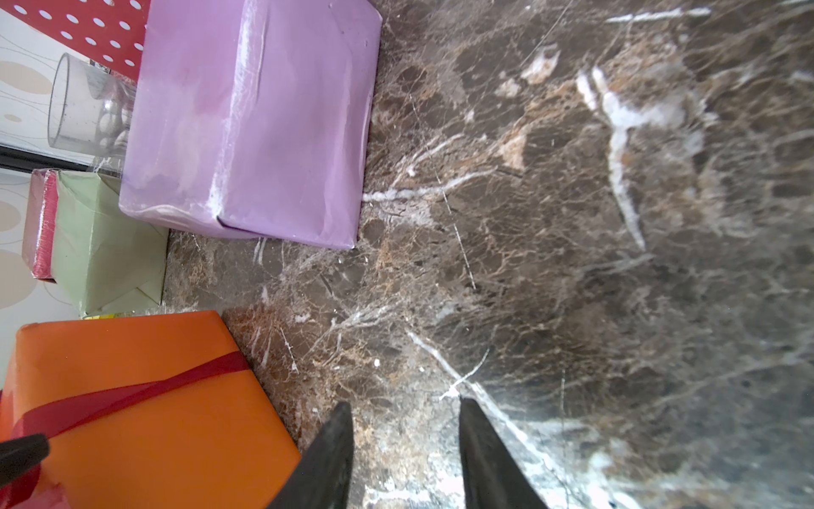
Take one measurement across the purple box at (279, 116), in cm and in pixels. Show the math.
Actual size ~ 14.5 cm
Edge pixels: (135, 100), (368, 127)
Size in the image = sqrt((368 - 135)**2 + (127 - 100)**2) = 235 px
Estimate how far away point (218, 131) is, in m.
0.12
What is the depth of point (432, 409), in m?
0.14
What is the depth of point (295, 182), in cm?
13.6
